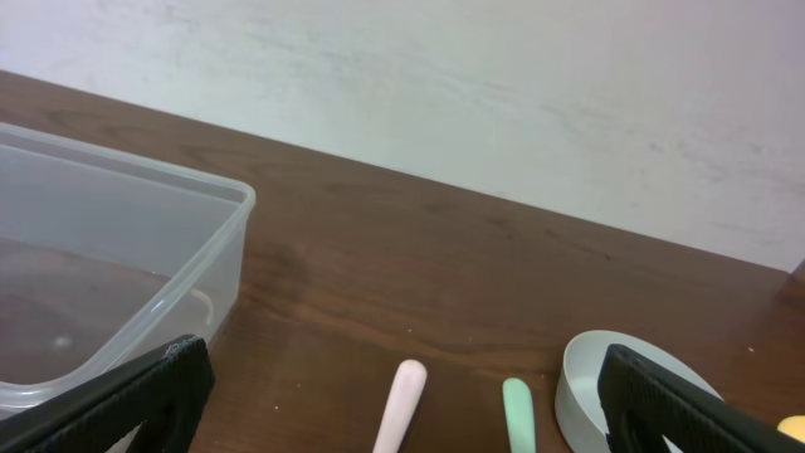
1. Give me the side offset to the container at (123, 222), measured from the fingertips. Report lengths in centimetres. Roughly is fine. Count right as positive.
-22
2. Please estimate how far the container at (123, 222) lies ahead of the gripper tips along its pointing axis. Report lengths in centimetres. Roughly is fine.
22
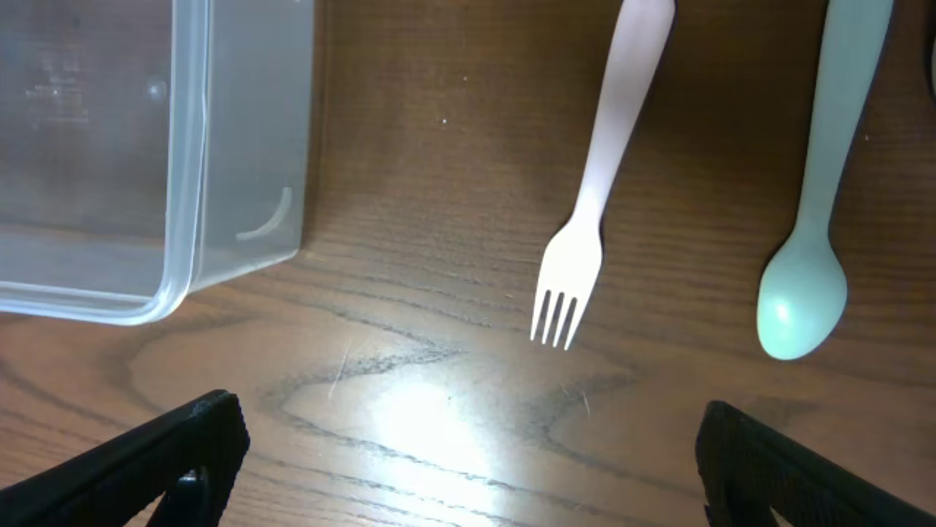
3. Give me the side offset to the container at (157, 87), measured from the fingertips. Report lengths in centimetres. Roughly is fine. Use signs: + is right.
-16
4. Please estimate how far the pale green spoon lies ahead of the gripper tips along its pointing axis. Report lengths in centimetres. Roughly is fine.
10
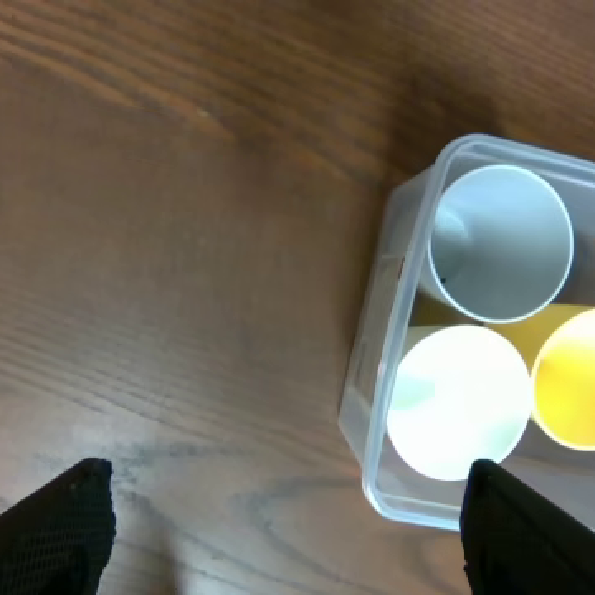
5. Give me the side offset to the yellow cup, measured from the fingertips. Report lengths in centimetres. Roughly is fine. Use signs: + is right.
16
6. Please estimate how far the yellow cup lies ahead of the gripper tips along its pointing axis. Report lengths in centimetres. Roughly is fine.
17
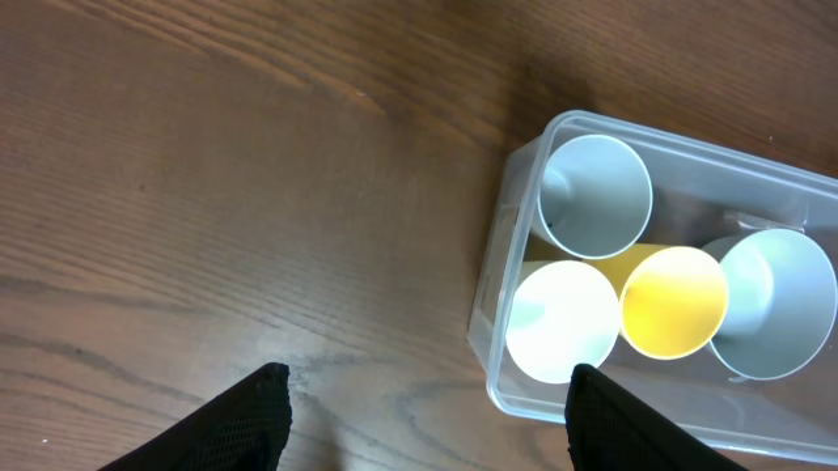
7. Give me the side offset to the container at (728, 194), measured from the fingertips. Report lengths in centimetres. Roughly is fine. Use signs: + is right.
25
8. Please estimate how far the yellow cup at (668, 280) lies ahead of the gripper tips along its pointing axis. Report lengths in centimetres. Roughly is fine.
17
